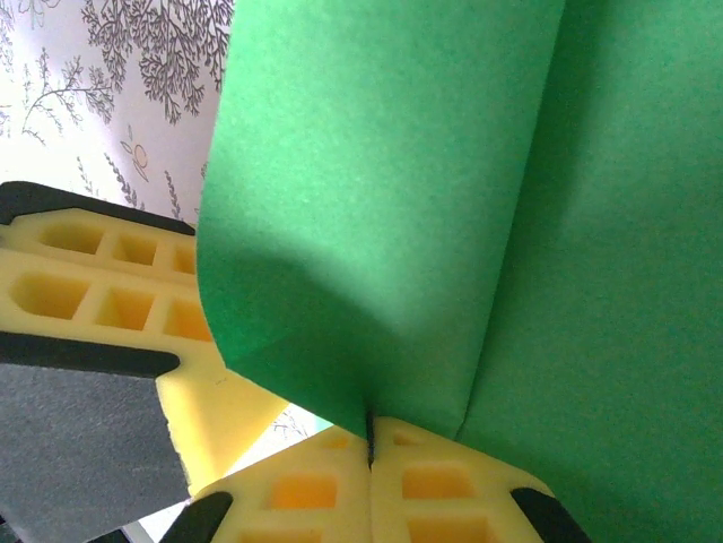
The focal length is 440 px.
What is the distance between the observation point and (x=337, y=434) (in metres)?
0.081

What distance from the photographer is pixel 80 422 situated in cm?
6.9

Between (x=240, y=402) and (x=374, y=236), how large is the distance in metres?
0.043

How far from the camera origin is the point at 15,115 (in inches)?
8.45

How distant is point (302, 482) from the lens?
70 mm

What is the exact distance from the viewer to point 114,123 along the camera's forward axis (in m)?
0.147

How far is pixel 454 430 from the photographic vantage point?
8.0 centimetres

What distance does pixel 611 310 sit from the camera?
2.40 inches

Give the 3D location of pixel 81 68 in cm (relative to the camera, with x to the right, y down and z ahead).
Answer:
(-9.9, -7.0, 15.2)

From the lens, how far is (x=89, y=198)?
99 mm

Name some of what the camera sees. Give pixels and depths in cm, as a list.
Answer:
- green paper (373, 204): 6.2 cm

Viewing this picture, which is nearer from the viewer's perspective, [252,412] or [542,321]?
[542,321]

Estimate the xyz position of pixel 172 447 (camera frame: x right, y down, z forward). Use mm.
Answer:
(-34, 31, 77)

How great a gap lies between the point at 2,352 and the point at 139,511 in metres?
0.044

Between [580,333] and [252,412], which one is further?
[252,412]

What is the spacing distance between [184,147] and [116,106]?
0.136 feet

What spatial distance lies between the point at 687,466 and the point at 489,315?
3.4 centimetres
